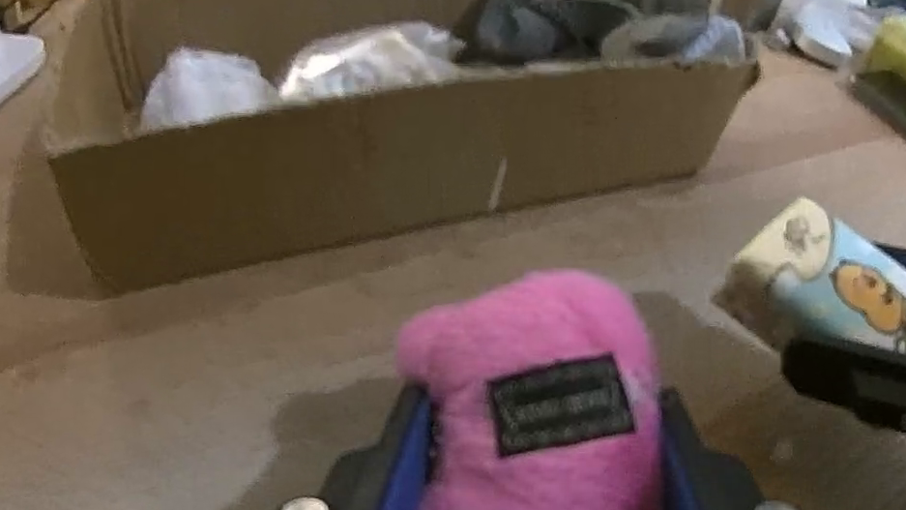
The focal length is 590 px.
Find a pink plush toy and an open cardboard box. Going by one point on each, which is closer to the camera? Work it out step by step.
Pink plush toy: pixel (531, 445), depth ≈ 9.6 cm
Open cardboard box: pixel (386, 155), depth ≈ 17.2 cm
Depths: 9.6 < 17.2
Closer: pink plush toy
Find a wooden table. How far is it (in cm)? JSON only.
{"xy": [57, 455], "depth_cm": 12.2}
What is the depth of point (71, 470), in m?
0.121
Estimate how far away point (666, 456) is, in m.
0.096
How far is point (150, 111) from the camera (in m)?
0.175
